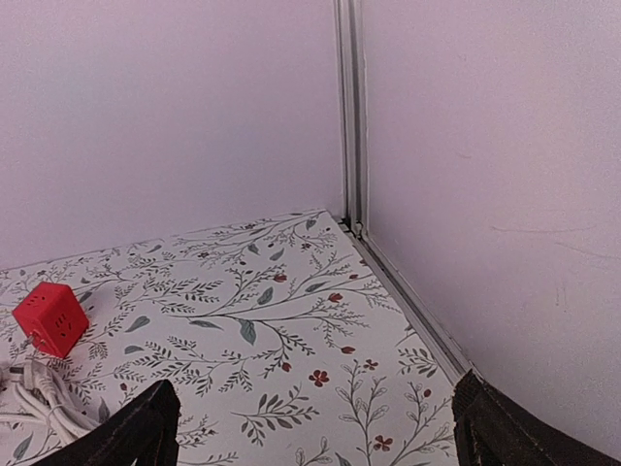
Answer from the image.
Please tell me the depth of point [163, 202] as seen from the camera. Give it in centimeters.

About 47.0 cm

How far away from the viewer does point [252, 188] sit, in centimeters?

About 49.8 cm

Depth reading at point [257, 49], in centimeters?

About 40.3 cm

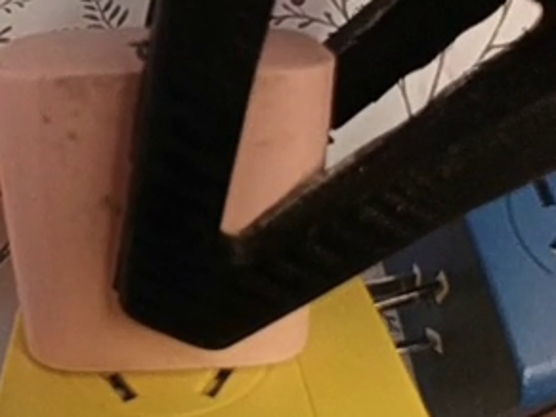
Please tell me the depth of point [507, 142] as seen from the camera. Give it in centimeters.

About 6.4 cm

How far away from the viewer does point [31, 25] sit, in centimeters?

About 21.4 cm

Depth reading at point [497, 159], in centimeters?

About 6.5 cm

